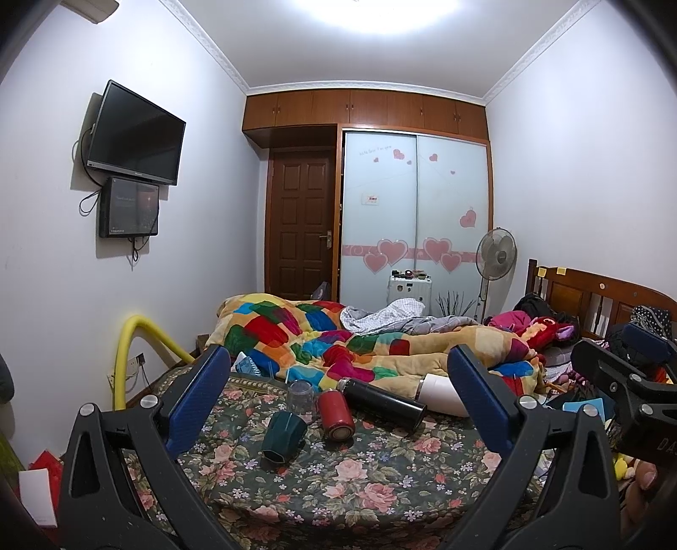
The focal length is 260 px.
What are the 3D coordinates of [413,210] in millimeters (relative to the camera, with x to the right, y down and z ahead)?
(700, -583, 2330)

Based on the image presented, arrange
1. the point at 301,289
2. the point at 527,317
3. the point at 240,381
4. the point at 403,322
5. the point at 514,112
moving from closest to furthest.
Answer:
the point at 240,381 → the point at 403,322 → the point at 527,317 → the point at 514,112 → the point at 301,289

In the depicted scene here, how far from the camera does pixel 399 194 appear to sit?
2322 millimetres

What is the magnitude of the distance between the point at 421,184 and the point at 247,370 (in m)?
2.184

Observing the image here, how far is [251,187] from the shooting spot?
2.801m

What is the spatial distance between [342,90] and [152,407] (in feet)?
9.341

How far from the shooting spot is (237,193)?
7.957ft

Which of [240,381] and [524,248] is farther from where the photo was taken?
[524,248]

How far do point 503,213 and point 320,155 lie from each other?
2143 mm

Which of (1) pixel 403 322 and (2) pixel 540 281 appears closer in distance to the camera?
(1) pixel 403 322

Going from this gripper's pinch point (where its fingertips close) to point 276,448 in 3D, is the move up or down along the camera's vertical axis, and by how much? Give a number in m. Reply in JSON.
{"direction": "down", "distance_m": 0.265}

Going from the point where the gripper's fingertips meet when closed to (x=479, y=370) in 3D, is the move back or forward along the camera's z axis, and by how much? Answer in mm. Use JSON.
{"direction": "back", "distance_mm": 45}

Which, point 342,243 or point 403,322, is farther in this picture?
point 342,243

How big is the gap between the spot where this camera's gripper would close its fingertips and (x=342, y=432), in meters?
0.398

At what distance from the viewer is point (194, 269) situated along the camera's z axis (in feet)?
5.783

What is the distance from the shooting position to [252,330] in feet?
3.124

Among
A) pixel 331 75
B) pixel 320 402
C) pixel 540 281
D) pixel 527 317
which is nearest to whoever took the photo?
pixel 320 402

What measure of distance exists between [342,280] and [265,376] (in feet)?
5.713

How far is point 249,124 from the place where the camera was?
228.8 cm

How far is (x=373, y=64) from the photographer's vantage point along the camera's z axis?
177.0 cm

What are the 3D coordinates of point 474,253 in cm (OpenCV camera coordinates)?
(133.4, -19.1, 231.7)

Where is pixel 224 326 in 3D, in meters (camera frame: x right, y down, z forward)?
(-0.481, 0.229, 1.010)

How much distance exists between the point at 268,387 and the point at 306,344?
0.373 metres

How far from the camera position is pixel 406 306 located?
127.7 centimetres

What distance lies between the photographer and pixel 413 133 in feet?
7.214

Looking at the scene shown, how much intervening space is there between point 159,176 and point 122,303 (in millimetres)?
737

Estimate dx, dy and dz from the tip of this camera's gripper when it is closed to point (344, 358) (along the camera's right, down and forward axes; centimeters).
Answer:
(2.0, 27.1, 76.6)
